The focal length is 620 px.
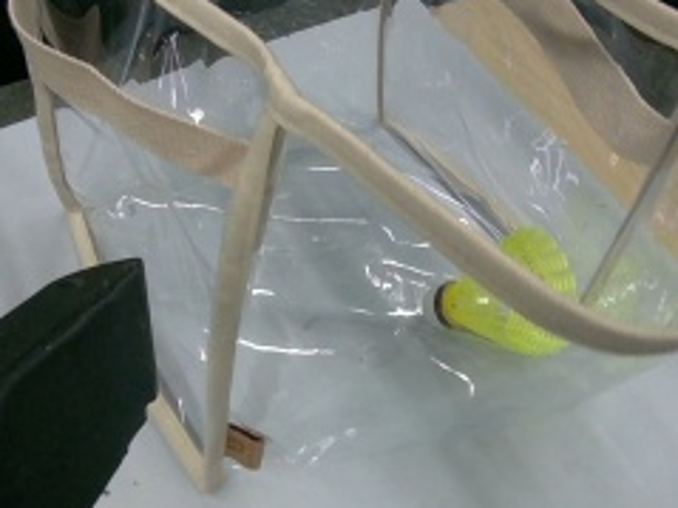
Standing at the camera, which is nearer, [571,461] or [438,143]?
[571,461]

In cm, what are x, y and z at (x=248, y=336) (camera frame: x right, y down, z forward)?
(-5.0, 4.6, 35.2)

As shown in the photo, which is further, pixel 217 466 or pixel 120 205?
pixel 120 205

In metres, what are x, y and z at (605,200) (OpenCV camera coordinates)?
(0.179, -0.036, 0.399)

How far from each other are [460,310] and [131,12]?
0.213 m

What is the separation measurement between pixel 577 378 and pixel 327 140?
23.8 centimetres

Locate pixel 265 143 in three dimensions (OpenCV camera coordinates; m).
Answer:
(-0.021, -0.032, 0.178)

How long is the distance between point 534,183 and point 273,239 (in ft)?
0.585

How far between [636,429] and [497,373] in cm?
7.8

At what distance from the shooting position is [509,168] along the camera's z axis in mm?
416

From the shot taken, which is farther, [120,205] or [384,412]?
[120,205]

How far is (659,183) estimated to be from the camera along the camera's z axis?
220mm

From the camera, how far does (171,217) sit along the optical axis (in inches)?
15.55

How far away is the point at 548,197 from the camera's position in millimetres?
402

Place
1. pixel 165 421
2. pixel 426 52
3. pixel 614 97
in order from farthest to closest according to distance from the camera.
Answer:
pixel 426 52 → pixel 165 421 → pixel 614 97

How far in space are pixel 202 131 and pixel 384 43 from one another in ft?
0.708

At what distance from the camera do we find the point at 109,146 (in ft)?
1.371

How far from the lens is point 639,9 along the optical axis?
188 millimetres

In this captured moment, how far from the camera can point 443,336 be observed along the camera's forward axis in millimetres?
348

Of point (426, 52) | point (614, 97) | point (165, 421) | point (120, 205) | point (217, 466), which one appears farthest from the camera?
point (426, 52)

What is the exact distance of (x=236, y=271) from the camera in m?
0.205

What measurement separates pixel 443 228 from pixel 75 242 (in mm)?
309

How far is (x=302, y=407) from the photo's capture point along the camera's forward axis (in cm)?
32.9
